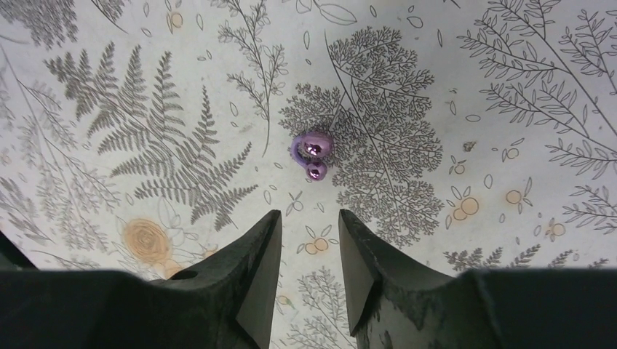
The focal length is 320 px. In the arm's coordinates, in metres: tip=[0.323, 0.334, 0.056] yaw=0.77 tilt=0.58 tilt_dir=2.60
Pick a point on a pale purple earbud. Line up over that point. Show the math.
Pale purple earbud: pixel (313, 142)
Where the gripper would land: (324, 181)
Offset right in the image ~ -0.005 m
Offset up in the image ~ 0.026 m
Image right, in the arm's axes = (cos(yaw), sin(yaw)) = (cos(0.77), sin(0.77)) = (0.718, 0.696)
Image up, in the arm's axes = (-sin(yaw), cos(yaw)) = (-0.696, 0.718)
Move = offset right * image right + offset up * image up = -0.005 * (0.718, 0.696) + 0.026 * (-0.696, 0.718) = (-0.022, 0.015) m
New position = tip + move = (0.323, 0.334) + (-0.022, 0.015) = (0.301, 0.349) m
Length of the move = sqrt((-0.022)**2 + 0.015**2) = 0.027 m
Lined up before the move (within 0.02 m)? 0.027 >= 0.02, so no
